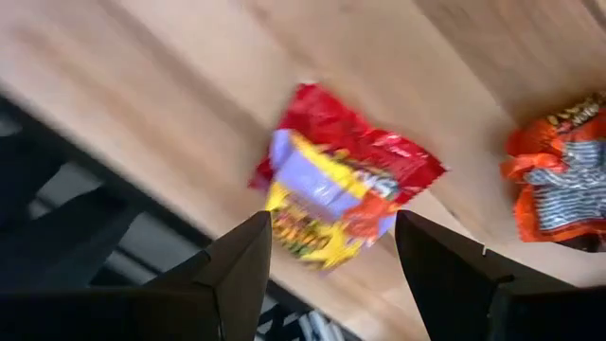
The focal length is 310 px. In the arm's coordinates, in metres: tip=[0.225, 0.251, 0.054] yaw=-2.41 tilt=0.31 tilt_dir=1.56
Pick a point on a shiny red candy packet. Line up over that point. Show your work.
Shiny red candy packet: at (399, 169)
Where the gripper would land: (350, 162)
Offset right in the picture ≈ 0.023 m
Offset up in the picture ≈ -0.007 m
Picture right, in the arm's axes = (cos(yaw), sin(yaw)) = (cos(-2.41), sin(-2.41)) = (-0.744, -0.668)
Picture up, in the arm's axes = (-sin(yaw), cos(yaw)) = (0.668, -0.744)
Move = offset right × picture right + offset up × picture up = 0.023 × (-0.744, -0.668) + (-0.007) × (0.668, -0.744) = (-0.022, -0.010) m
Goal = tip + move = (0.225, 0.251) + (-0.022, -0.010) = (0.203, 0.241) m
Distance to move = √((-0.022)² + (-0.010)²) = 0.024 m
Lined up before moving (within 0.02 m)? 0.024 ≥ 0.02, so no
